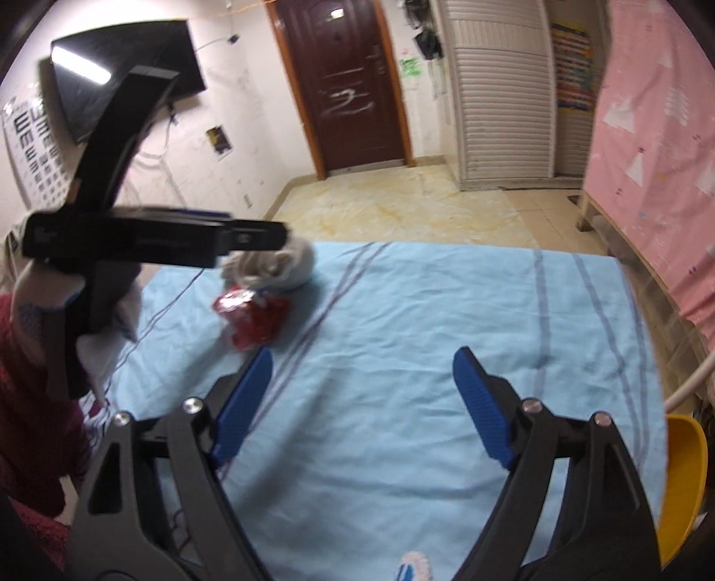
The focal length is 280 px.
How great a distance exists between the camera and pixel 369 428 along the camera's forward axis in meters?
0.15

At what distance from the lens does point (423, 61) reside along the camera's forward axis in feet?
5.35

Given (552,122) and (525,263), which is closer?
(525,263)

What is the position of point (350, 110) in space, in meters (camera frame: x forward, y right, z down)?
(2.043, -0.101, -1.475)

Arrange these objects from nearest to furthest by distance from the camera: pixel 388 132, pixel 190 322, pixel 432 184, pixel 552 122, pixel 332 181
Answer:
pixel 190 322
pixel 552 122
pixel 432 184
pixel 388 132
pixel 332 181

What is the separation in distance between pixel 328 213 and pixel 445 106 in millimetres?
1174

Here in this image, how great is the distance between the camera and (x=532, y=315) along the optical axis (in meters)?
0.17

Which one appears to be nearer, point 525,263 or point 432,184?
point 525,263

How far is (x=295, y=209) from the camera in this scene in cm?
213.9

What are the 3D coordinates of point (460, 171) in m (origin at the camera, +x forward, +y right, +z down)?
(1.735, 0.684, -0.771)

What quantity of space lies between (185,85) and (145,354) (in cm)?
154.7

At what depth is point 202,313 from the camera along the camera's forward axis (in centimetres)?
25.2

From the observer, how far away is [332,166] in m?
2.43

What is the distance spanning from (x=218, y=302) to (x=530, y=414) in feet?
0.72

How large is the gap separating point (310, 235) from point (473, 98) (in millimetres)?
1410

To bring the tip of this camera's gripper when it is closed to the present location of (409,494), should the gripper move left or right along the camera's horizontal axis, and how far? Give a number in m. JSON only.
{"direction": "right", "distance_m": 0.024}

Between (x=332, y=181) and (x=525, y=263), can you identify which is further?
(x=332, y=181)

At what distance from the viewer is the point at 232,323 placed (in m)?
0.20

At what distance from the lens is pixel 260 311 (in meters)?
0.21

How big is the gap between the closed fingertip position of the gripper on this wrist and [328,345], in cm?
7.3

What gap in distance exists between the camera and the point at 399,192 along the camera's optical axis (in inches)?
77.56

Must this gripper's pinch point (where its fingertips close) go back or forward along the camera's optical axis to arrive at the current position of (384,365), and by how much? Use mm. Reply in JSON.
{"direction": "forward", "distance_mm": 47}

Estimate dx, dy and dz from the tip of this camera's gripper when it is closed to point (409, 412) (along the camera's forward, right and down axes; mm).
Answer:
(19, 27, 41)

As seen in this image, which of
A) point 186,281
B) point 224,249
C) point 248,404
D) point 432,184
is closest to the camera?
point 248,404

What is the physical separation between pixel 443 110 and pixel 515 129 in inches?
21.84

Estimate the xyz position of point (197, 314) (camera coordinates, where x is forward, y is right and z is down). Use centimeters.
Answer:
(25.3, -17.4, 3.4)

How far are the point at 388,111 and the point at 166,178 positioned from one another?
180.5 centimetres
